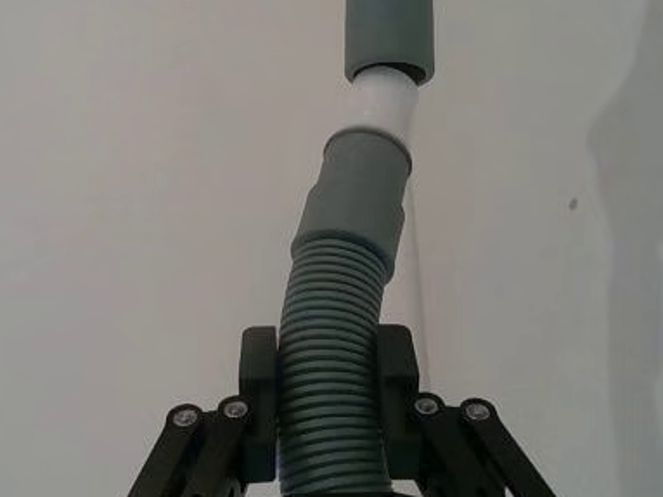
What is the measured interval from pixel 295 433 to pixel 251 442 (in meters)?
0.011

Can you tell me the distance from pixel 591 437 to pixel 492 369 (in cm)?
6.7

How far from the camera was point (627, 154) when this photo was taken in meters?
0.273

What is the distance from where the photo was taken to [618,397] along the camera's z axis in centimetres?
24.2

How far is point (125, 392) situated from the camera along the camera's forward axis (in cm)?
41.8

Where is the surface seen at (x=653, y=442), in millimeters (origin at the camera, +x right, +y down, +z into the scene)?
(106, 64, 224)

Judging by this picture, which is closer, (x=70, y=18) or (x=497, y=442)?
(x=497, y=442)

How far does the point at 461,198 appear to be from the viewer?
37.5 cm

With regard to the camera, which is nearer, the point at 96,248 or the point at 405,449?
the point at 405,449

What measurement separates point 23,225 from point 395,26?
0.339 metres

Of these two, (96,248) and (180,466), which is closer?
(180,466)

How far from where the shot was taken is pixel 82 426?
16.22 inches

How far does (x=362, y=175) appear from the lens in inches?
7.04

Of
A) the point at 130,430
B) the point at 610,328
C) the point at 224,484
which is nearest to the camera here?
the point at 224,484

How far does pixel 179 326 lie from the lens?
43.0 cm

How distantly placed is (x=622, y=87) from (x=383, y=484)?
213mm

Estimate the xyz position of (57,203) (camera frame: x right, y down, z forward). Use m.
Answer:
(-0.181, -0.030, 0.444)

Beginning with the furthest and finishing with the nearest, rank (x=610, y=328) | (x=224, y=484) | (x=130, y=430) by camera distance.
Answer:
(x=130, y=430) → (x=610, y=328) → (x=224, y=484)

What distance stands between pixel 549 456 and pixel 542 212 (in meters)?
0.107

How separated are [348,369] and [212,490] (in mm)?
43

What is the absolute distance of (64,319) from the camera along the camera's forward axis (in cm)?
42.8

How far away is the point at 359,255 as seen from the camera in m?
0.172

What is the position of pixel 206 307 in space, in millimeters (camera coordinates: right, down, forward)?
(-79, 37, 430)
